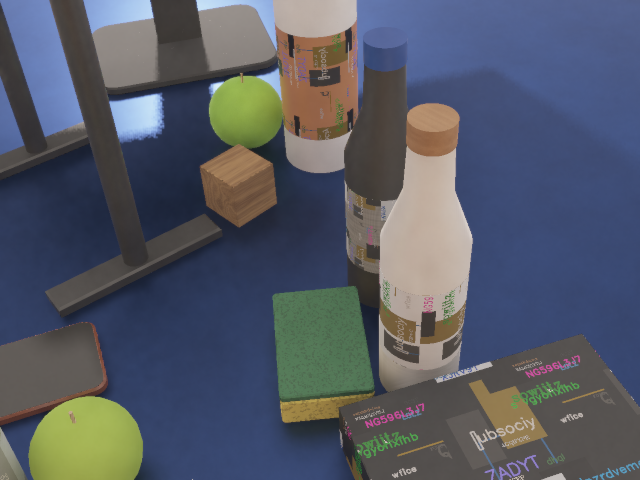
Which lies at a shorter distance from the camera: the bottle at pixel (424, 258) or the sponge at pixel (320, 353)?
the bottle
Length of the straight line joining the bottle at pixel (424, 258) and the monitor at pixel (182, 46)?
24.1 in
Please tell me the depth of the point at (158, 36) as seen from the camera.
39.4 in
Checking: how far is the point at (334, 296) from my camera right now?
25.0 in
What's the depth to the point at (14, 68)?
30.4 in
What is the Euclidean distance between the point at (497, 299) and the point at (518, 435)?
6.7 in
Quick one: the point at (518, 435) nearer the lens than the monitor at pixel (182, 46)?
yes
